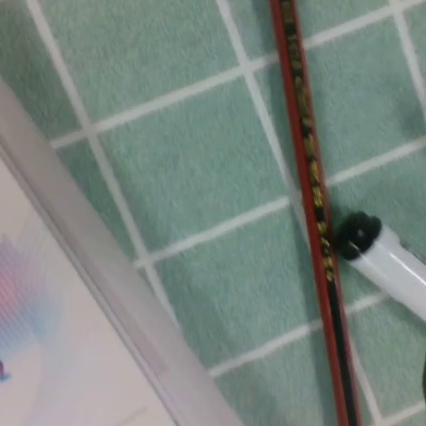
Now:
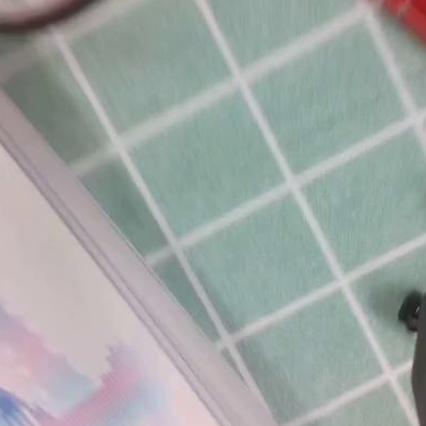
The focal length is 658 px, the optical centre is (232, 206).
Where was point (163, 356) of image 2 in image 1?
[64, 265]
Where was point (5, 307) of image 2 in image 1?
out of view
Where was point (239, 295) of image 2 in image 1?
[166, 203]
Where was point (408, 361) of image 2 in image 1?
[358, 298]
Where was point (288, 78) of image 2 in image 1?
out of view
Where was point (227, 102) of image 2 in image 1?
out of view
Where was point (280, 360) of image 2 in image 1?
[209, 288]
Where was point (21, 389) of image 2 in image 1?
out of view
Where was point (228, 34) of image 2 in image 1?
out of view
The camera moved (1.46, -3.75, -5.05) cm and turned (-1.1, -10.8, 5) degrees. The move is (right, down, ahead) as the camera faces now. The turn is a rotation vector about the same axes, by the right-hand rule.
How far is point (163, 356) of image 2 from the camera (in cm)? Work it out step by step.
In image 1: (64, 265)
Lens distortion: small
Without the rotation = (64, 265) rotated by (1.1, 10.8, -5) degrees = (197, 259)
Disparity in y = 259 - 356 = -97 px
Pixels from centre = 259 - 206 = 53 px
Depth = (focal length · move down - pixels from centre · move ahead) / disparity = (658 · (-3.75) - 53 · (-5.05)) / (-97) = (-2467.5 - (-267.65)) / (-97) = -2199.85 / (-97) = 22.7 cm
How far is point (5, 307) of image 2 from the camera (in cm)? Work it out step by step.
In image 1: out of view, so can't triangulate
Depth ≈ 22.6 cm
